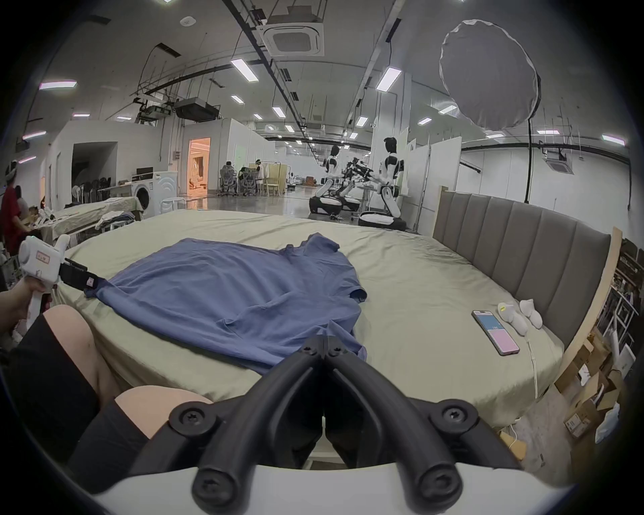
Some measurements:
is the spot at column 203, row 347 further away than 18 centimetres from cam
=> Yes.
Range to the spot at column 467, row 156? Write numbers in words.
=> Seven hundred fifty-nine centimetres.
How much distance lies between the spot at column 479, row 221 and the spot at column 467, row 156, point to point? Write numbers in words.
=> One thousand one hundred forty-two centimetres.
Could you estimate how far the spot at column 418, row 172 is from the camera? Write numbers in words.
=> Three hundred thirty-four centimetres.
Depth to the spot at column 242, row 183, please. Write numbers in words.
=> Six hundred twenty-three centimetres.
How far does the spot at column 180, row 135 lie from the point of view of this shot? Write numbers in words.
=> Five hundred forty-six centimetres.
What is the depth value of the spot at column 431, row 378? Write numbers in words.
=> Twenty-three centimetres.
